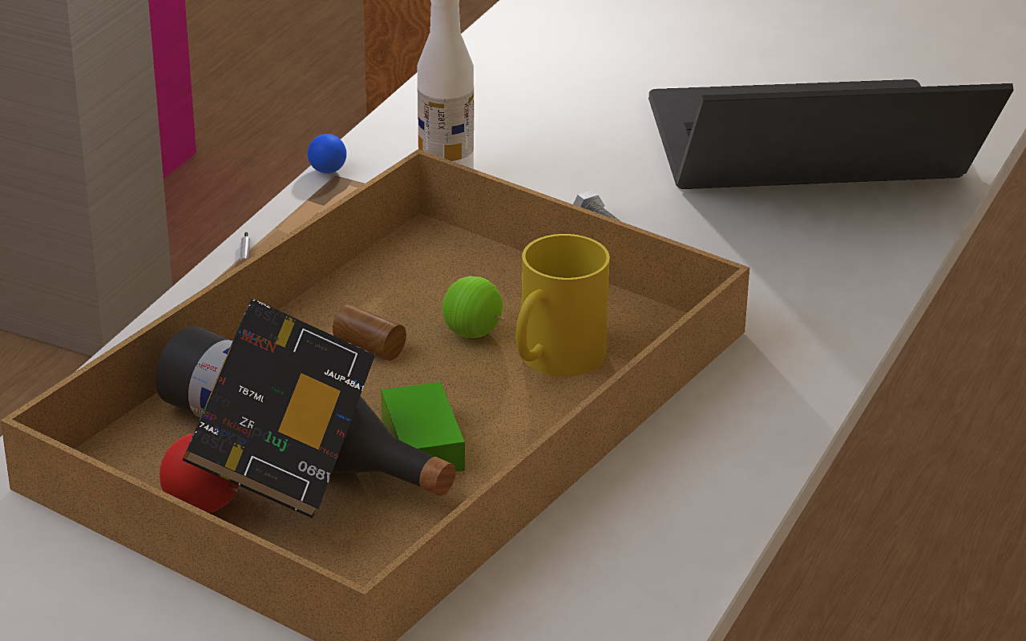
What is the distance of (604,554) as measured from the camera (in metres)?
1.964

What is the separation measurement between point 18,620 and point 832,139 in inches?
39.58

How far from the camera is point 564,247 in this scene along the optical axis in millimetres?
2196

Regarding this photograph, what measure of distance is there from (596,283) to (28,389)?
1.650 meters

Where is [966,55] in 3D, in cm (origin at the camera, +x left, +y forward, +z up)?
(-54.6, 276.9, 31.9)

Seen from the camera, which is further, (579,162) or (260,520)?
(579,162)

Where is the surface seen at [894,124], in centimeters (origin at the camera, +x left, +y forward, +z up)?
(-39.6, 238.5, 20.3)

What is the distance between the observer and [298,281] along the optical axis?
2288 millimetres

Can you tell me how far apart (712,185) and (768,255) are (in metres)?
0.145

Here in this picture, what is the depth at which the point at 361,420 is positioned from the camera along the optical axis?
2.007 m

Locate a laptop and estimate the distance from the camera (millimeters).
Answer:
[823, 131], 2388 millimeters

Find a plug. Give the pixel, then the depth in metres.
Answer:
[244,247], 2.359 metres

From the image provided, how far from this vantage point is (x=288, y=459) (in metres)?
1.938

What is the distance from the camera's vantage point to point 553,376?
2181 mm

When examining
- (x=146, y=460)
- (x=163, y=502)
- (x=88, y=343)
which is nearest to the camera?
(x=163, y=502)

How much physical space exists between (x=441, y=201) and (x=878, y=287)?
0.462 meters

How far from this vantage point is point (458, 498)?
2021mm

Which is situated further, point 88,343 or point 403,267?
point 88,343

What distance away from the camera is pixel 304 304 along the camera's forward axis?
2.282 m
